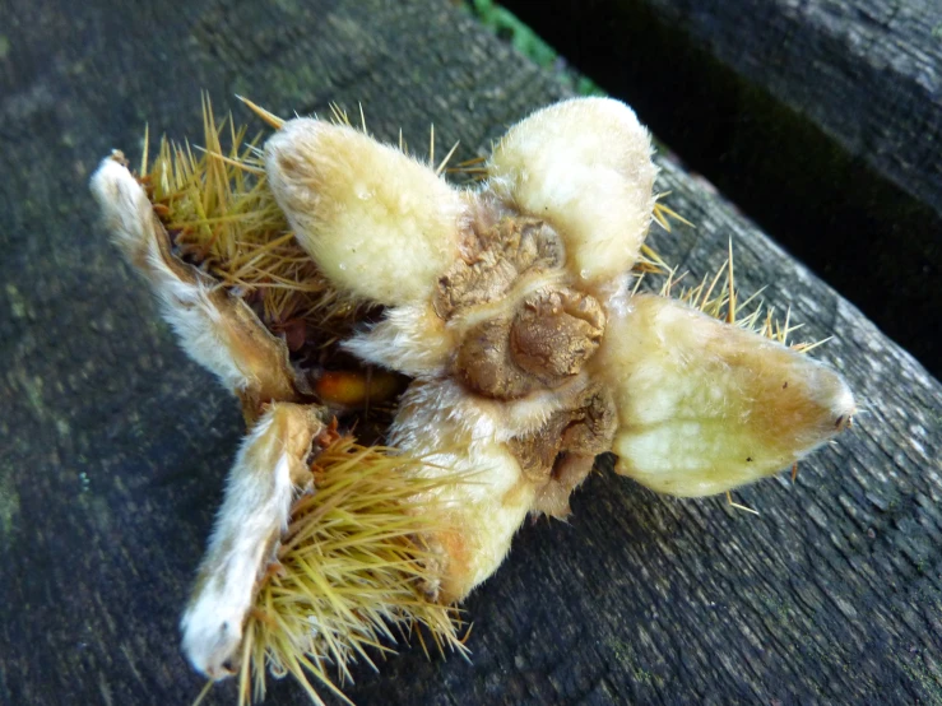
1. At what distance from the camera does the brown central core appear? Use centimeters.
10.4 centimeters
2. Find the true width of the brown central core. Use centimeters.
1.5 centimeters
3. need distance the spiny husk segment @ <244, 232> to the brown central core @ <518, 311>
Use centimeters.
2.8 centimeters
